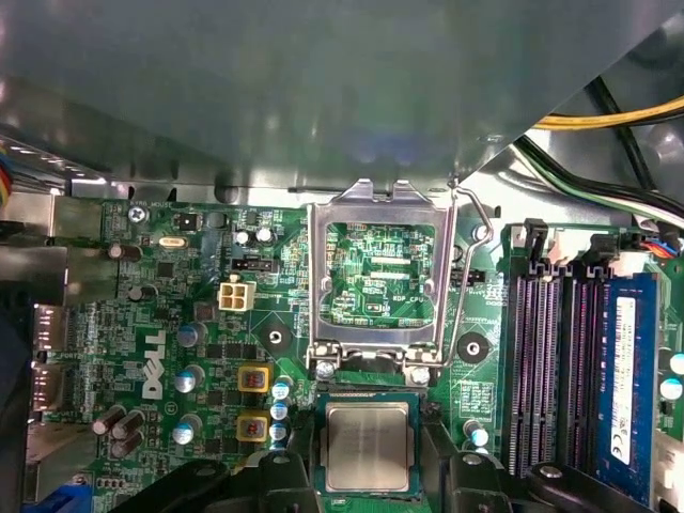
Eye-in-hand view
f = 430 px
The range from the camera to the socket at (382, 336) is 155 millimetres.
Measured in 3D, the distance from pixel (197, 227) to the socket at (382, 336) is 81 millimetres.
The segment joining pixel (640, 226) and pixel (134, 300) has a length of 190 millimetres.
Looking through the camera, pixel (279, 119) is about 90 millimetres away.
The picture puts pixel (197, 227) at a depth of 162 millimetres.
